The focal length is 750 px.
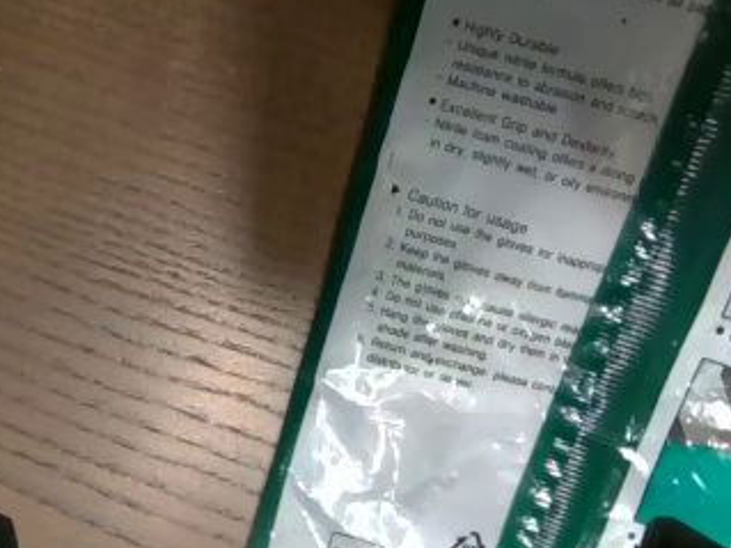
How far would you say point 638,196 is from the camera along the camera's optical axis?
0.146 m

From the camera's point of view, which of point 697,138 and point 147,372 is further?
point 147,372

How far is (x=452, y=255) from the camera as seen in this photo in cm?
15.2

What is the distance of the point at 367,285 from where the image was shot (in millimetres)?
154

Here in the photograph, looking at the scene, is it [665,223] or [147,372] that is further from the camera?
[147,372]

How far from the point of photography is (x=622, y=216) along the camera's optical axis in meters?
0.147

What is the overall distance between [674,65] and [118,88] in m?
0.111

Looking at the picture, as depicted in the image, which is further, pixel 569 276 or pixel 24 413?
pixel 24 413

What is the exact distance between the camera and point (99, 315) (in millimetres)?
167

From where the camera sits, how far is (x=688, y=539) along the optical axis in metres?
0.085

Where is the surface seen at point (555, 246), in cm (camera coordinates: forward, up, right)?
(15.0, 0.5, 3.7)

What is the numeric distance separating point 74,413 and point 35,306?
0.090ft

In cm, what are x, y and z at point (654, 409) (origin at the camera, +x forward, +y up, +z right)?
(15.6, -2.8, 5.9)

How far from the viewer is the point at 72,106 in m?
0.158

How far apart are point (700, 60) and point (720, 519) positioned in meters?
0.093

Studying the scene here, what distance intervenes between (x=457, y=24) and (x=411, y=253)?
0.146 feet

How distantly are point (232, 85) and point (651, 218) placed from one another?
0.290 ft

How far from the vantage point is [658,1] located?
0.453 feet

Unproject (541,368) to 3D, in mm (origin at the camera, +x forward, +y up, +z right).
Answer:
(156, -19, 36)

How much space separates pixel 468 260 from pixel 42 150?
3.75 inches

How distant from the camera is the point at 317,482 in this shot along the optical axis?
0.538ft
